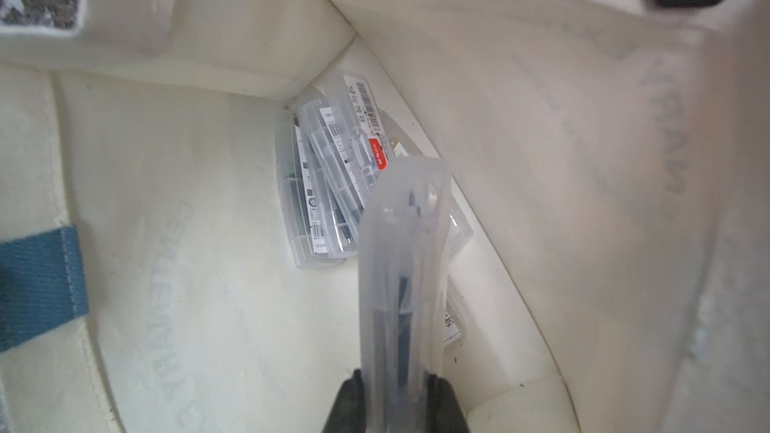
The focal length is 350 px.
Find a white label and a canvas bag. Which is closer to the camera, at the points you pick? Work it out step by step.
White label: at (307, 172), depth ~ 28.0 cm
Canvas bag: at (90, 135), depth ~ 14.3 cm
Comparison: 14.3 < 28.0
Closer: canvas bag
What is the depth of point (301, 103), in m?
0.286
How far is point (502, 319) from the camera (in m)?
0.286
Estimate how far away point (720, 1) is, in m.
0.064
